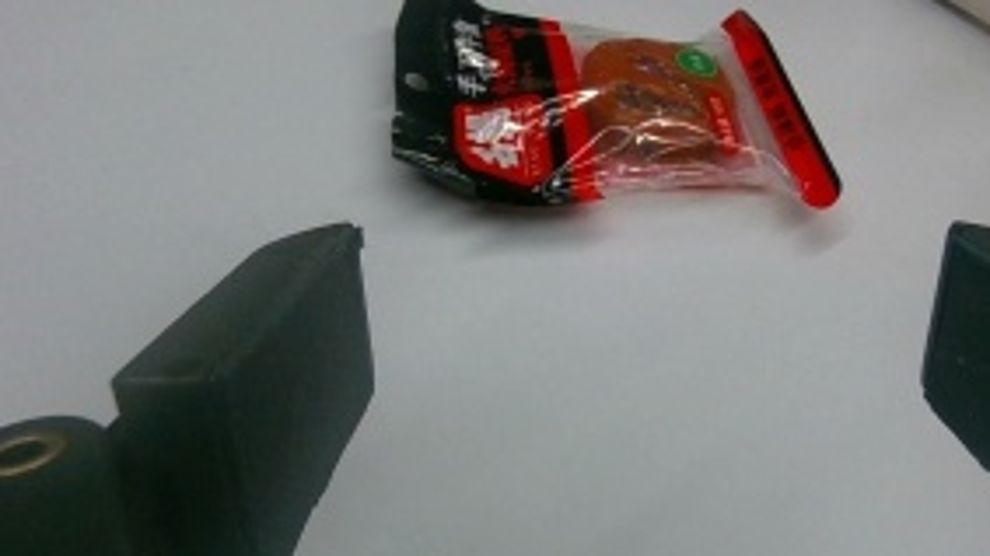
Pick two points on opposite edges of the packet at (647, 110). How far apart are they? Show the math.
Physical size ≈ 15.1 cm
Edges: (397, 76), (813, 133)
Size in the image = √((813 - 397)² + (133 - 76)²) = 420 px
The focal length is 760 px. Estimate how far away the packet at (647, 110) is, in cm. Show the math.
Distance = focal length · physical size / size in the image = 760 · 15.1 / 420 = 27.3 cm
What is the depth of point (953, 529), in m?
0.21
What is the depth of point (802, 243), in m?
0.27
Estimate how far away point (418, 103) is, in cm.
25.9
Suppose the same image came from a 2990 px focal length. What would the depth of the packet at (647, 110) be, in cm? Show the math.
Distance = focal length · physical size / size in the image = 2990 · 15.1 / 420 = 107.5 cm
